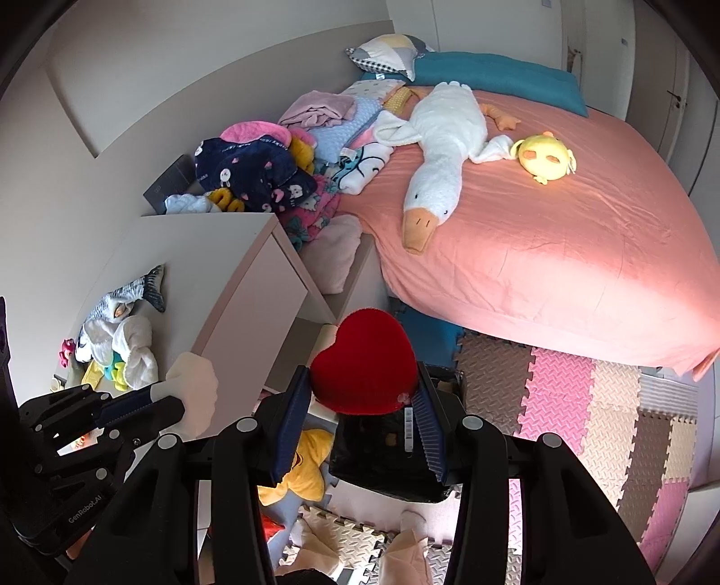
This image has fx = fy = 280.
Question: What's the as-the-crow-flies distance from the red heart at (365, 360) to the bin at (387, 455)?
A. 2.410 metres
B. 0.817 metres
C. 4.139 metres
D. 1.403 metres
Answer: B. 0.817 metres

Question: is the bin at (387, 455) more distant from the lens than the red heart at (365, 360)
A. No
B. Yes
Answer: B. Yes

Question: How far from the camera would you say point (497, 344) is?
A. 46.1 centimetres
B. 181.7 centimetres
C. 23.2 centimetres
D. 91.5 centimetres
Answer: D. 91.5 centimetres

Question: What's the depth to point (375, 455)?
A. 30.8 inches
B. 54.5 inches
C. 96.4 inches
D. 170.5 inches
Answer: A. 30.8 inches

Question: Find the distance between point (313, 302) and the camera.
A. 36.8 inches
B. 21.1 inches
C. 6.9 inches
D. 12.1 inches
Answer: B. 21.1 inches

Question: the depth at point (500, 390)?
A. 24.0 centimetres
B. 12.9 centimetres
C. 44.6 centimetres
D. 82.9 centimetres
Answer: D. 82.9 centimetres

